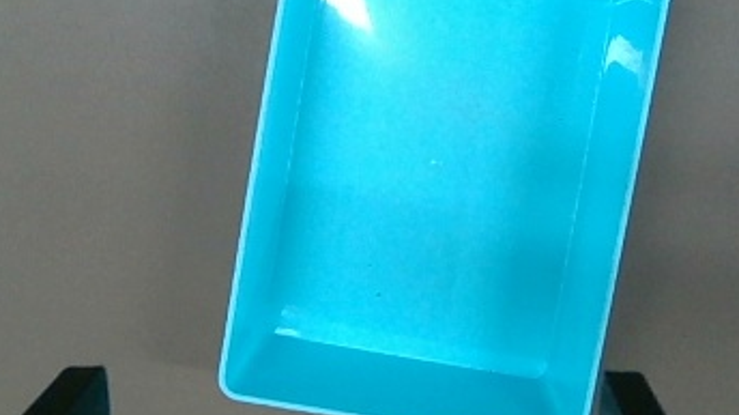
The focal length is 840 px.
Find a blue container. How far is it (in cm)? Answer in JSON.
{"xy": [454, 106], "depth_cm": 62.7}
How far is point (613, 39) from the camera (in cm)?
61.6
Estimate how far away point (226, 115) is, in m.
0.628
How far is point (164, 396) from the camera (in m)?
0.642
